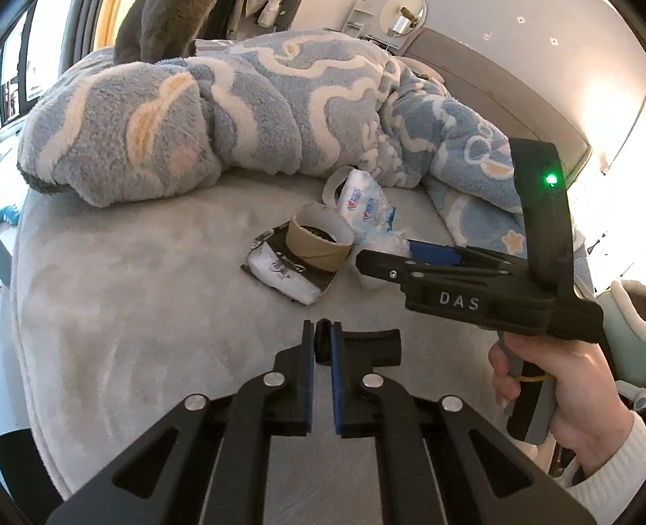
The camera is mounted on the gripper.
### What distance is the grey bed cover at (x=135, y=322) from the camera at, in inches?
about 4.3 in

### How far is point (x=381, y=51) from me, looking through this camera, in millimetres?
about 317 mm

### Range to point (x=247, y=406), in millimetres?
about 65 mm

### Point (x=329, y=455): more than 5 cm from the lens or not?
yep

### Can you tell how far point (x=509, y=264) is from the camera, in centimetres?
about 14.4 cm

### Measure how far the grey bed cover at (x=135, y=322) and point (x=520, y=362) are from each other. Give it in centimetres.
about 23.5 cm

